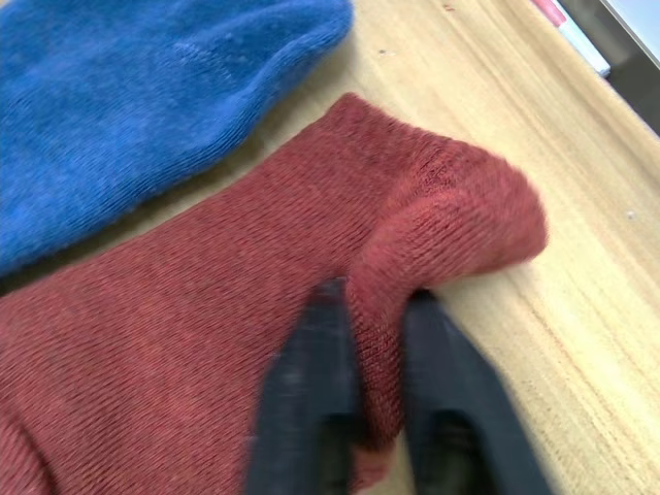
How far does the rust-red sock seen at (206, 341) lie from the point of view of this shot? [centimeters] The rust-red sock seen at (206, 341) sits about 9.3 centimeters away.
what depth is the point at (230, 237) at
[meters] Looks like 0.104 meters.
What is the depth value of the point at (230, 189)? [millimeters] I'd estimate 109 millimeters.
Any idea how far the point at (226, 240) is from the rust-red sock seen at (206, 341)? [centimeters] I'd say 2.6 centimeters.
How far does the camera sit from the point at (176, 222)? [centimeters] Its depth is about 10.6 centimeters.
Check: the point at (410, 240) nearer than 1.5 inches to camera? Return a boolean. false
